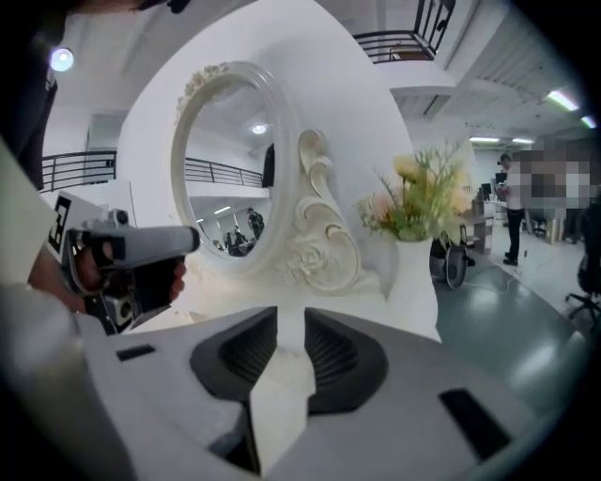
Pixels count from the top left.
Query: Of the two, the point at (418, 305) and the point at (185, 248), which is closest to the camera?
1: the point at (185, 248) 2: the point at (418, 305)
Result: 1
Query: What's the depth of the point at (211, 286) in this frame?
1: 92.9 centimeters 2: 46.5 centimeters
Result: 2
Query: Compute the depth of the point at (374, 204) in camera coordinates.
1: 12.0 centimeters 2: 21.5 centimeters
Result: 2
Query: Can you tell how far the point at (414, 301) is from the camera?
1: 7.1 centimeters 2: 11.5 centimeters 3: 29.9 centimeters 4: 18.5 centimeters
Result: 4
